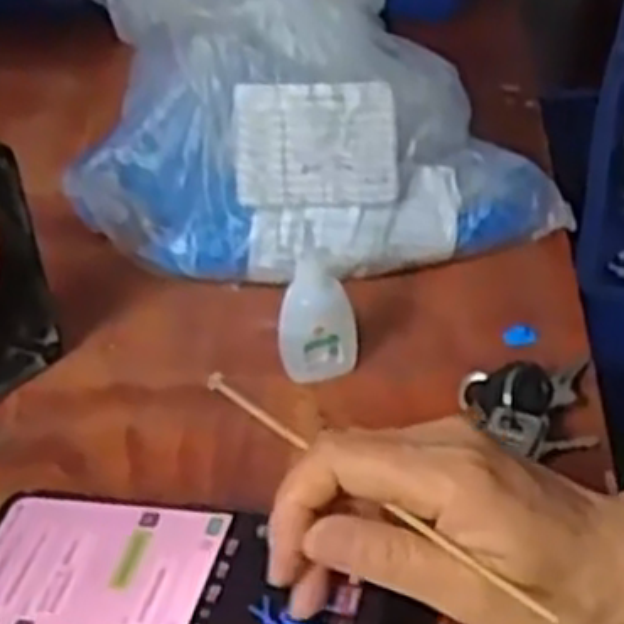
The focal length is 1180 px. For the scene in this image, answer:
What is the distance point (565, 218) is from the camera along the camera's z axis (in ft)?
2.133

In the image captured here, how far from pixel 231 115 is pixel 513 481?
0.965 ft

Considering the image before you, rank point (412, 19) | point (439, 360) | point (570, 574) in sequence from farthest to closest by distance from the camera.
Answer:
point (412, 19) > point (439, 360) > point (570, 574)

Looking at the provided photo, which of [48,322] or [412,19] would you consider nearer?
[48,322]

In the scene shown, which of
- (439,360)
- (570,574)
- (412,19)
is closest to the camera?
(570,574)

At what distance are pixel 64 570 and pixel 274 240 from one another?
21.0cm

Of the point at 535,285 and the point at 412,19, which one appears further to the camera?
the point at 412,19

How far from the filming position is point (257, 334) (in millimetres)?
609

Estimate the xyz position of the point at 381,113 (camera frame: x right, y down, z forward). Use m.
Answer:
(0.035, -0.100, 0.594)

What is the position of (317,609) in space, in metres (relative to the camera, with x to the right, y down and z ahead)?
(0.002, 0.108, 0.429)

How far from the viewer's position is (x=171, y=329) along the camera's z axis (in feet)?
2.022

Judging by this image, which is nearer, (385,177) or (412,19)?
(385,177)

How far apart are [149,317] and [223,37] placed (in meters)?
0.149

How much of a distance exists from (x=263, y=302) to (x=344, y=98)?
0.114 m

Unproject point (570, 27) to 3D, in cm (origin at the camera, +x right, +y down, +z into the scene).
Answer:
(36.3, -39.8, 163.9)

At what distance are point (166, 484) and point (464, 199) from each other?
0.728 feet

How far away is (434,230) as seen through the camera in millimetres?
622

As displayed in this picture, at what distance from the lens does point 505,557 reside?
37.3 cm

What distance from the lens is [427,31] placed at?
2.826 ft

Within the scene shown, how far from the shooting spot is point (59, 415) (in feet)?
1.869

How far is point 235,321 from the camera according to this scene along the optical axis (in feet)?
2.021

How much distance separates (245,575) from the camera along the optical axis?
0.454m

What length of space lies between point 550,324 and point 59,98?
1.382 feet
